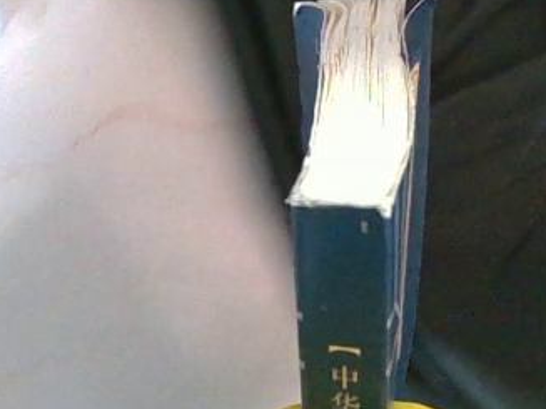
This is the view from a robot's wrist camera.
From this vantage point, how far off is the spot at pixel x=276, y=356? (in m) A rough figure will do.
Maybe 0.30 meters.

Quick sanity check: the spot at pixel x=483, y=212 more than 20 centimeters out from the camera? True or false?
True

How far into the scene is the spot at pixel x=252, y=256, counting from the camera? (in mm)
The spot at pixel x=252, y=256 sits about 300 millimeters away.

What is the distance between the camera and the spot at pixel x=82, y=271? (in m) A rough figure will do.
That's 0.26 meters.

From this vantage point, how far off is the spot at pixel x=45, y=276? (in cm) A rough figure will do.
Looks like 25 centimeters.

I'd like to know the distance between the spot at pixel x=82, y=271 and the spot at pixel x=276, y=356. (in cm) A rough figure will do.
approx 9 centimeters

